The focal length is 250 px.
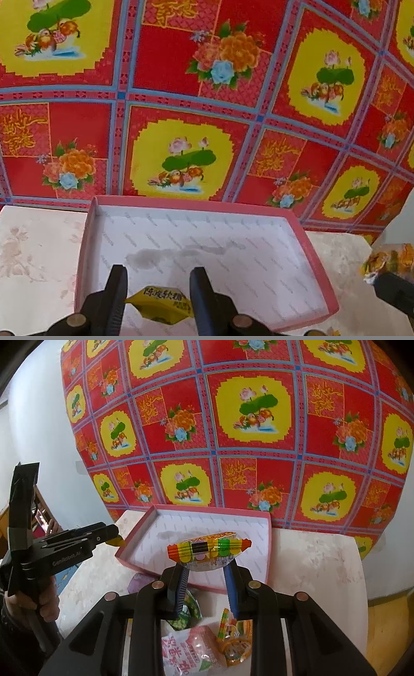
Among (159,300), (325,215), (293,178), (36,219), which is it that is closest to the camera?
(159,300)

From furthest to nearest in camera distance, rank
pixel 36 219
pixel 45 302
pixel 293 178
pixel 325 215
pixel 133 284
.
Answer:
pixel 325 215 > pixel 293 178 > pixel 36 219 > pixel 133 284 > pixel 45 302

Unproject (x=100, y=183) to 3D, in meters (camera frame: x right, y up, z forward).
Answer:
(-0.123, -0.016, 0.272)

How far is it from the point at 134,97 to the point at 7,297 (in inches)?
9.26

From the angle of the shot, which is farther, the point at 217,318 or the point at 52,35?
the point at 52,35

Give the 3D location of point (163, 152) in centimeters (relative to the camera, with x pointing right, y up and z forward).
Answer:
(-4.7, 1.7, 27.1)

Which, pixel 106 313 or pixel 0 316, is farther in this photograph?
pixel 0 316

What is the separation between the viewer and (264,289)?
264 mm

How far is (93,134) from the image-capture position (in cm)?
23.8

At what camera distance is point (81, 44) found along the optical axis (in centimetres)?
18.7

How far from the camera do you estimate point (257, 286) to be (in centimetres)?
26.5

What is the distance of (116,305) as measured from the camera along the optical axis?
0.08 meters

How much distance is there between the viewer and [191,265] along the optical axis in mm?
265

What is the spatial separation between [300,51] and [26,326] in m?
0.38

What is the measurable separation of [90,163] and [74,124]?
50 mm

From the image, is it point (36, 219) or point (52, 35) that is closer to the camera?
point (52, 35)

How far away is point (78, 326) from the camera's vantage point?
6.0 centimetres

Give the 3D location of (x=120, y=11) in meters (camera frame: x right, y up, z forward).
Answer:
(-0.066, 0.142, 0.180)

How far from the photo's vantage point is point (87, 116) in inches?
8.91

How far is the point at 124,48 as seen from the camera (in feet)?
0.66

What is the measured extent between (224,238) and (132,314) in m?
0.16

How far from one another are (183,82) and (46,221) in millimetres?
227

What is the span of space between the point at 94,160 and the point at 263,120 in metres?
0.19
